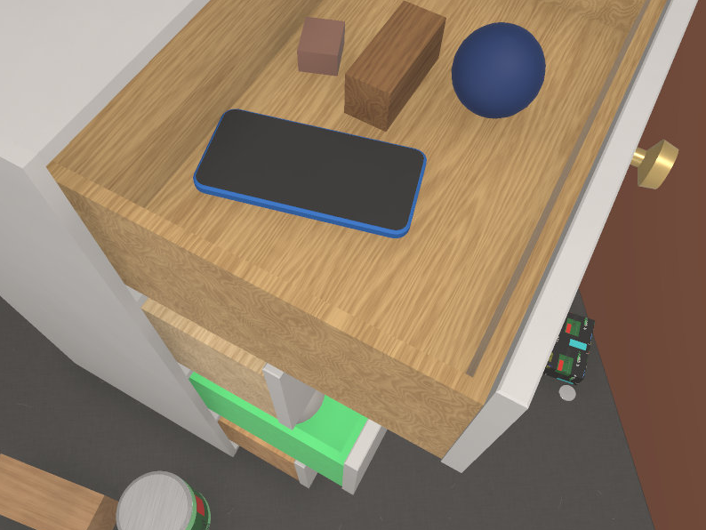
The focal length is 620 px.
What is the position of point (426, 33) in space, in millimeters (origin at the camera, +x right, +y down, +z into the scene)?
(50, -158, 422)

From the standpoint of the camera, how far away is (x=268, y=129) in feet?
1.36

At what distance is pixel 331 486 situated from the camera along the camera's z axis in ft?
2.37

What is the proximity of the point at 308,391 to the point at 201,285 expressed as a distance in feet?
0.61

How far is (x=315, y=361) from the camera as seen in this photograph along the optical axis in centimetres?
30.1

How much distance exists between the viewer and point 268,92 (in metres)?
0.44

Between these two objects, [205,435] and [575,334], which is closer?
[205,435]

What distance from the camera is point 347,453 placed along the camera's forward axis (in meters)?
0.50

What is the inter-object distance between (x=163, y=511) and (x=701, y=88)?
0.87 meters

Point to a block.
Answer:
(393,65)

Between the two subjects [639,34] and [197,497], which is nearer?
[639,34]

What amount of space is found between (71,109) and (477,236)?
241mm

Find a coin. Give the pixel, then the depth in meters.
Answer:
(567,392), 0.783 meters

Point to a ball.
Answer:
(498, 70)

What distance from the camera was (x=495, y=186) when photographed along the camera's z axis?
409mm

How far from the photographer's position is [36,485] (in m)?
0.65

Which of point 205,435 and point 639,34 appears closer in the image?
point 639,34

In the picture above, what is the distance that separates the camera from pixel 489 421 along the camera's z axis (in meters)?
0.24

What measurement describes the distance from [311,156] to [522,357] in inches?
9.09

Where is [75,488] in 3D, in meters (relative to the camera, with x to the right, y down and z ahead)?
(-0.291, 0.234, 0.646)
